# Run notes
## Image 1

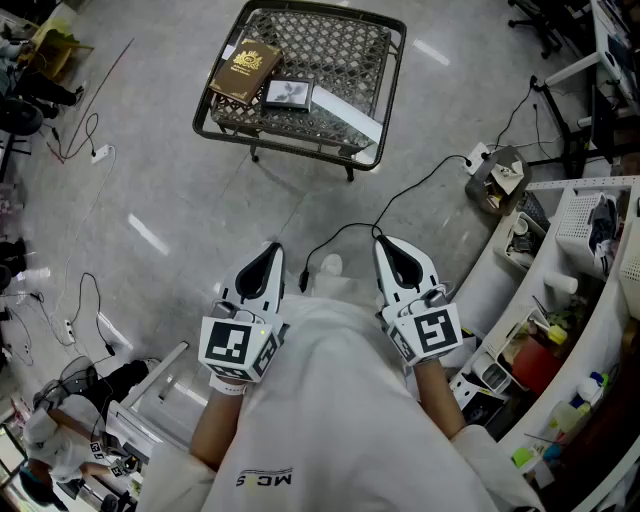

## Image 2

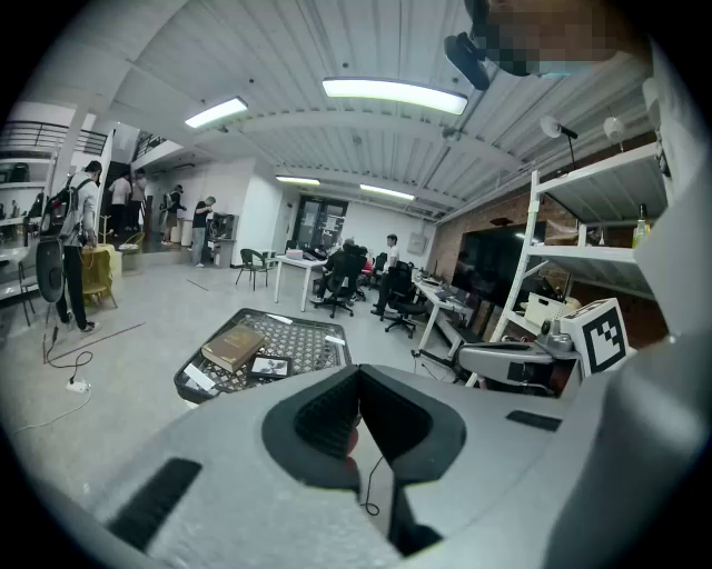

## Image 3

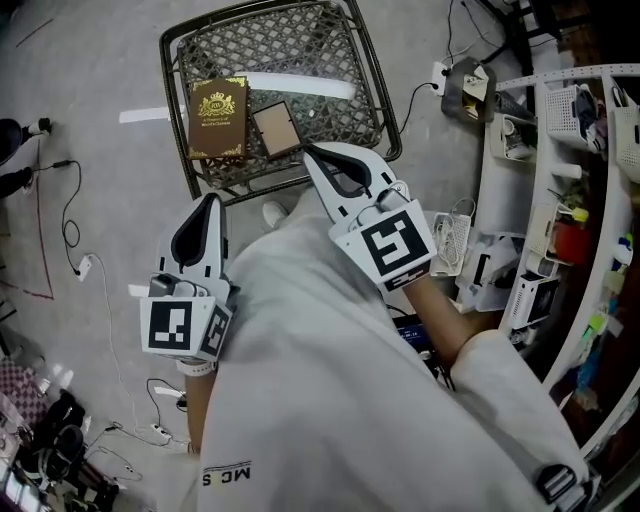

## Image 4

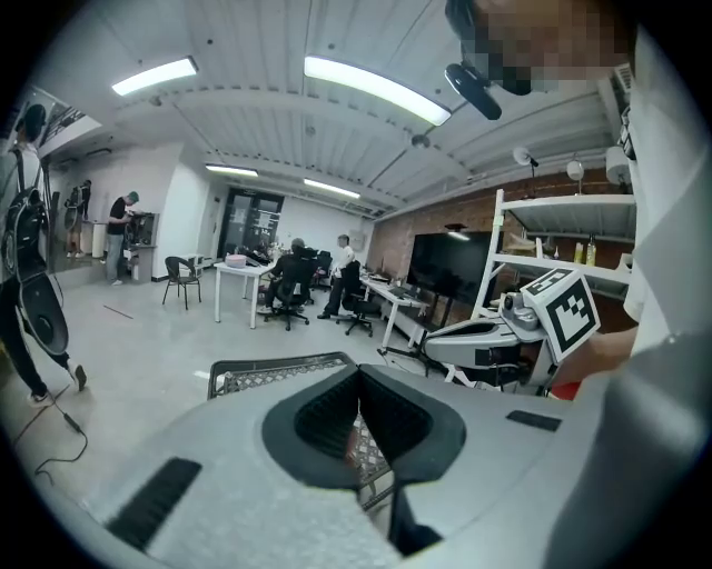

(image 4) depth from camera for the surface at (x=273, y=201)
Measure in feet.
14.7 ft.
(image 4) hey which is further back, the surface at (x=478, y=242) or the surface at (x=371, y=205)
The surface at (x=371, y=205).
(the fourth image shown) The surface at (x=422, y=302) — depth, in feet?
7.9 ft.
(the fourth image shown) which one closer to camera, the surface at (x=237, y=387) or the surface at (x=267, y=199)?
The surface at (x=237, y=387).
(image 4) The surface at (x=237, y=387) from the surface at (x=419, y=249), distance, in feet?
7.4 ft.
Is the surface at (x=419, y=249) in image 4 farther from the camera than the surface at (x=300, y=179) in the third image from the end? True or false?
False.
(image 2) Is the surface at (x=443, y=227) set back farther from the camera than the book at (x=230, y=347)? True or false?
True.
